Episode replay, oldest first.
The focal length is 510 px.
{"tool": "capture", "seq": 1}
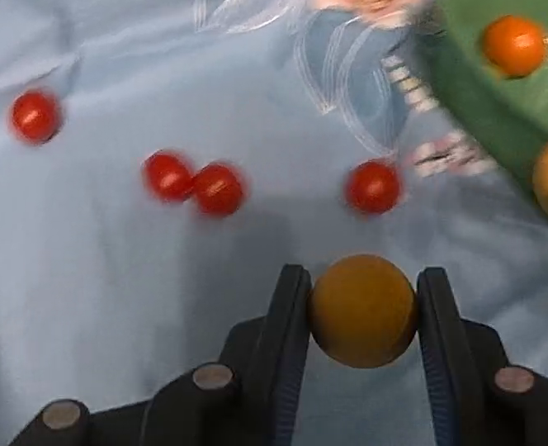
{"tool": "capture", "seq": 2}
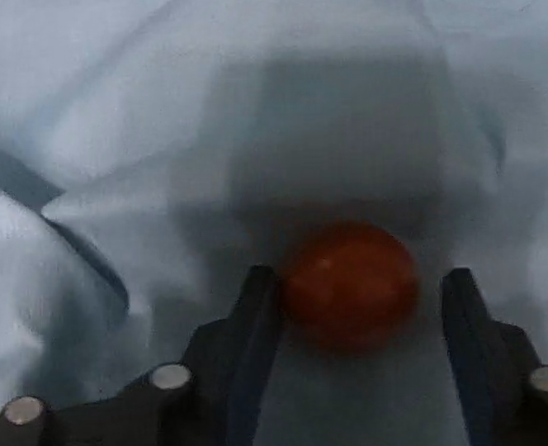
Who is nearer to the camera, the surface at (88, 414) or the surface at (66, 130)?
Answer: surface at (88, 414)
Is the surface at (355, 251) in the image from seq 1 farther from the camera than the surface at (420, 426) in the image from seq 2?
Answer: yes
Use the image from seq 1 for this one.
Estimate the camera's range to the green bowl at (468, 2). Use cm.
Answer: 28.9
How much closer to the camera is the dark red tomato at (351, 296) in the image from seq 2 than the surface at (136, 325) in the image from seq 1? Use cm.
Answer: 12.8
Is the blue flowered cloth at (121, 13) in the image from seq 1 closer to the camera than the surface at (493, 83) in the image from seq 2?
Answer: no
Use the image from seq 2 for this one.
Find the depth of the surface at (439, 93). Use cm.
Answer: 12.2
